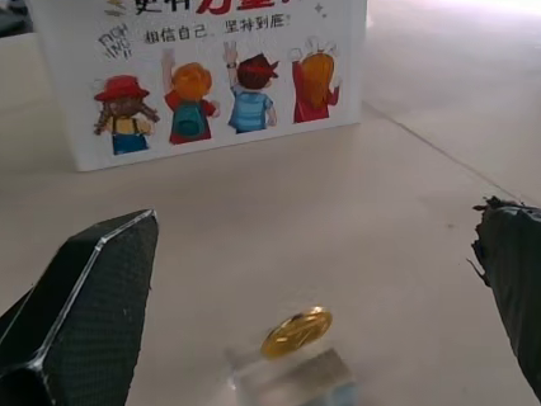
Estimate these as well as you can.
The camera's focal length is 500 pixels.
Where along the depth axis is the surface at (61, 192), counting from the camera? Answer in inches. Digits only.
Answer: 10.3
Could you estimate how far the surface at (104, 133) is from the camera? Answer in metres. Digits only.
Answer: 0.258
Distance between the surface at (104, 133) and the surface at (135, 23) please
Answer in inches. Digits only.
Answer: 2.3
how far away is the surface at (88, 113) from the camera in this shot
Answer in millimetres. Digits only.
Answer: 252
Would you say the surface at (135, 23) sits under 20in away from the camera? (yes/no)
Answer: Yes.
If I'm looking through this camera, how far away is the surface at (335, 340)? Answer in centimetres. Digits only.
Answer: 17.3
